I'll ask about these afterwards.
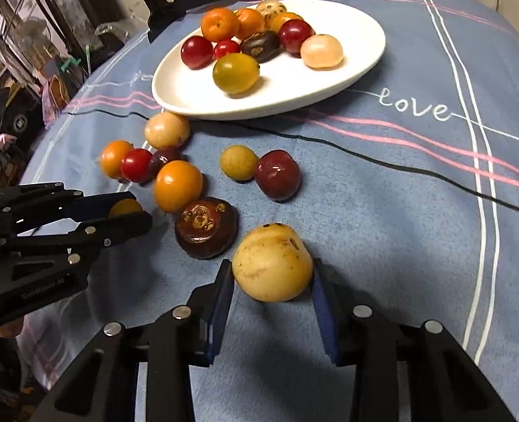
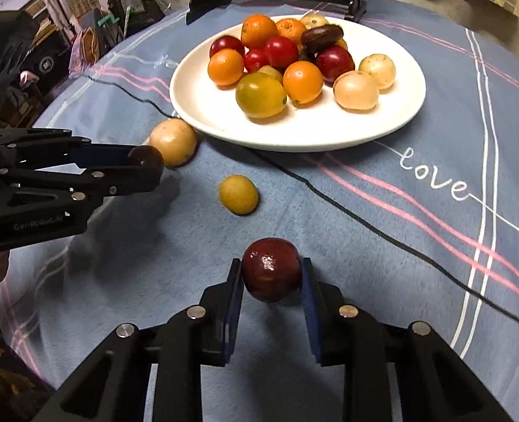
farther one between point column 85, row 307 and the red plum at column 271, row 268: point column 85, row 307
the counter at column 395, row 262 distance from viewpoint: 13cm
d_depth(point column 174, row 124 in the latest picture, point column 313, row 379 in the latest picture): 7cm
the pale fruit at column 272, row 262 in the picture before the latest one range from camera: 10cm
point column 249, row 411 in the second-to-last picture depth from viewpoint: 11cm
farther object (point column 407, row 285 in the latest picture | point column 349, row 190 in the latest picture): point column 349, row 190 in the latest picture
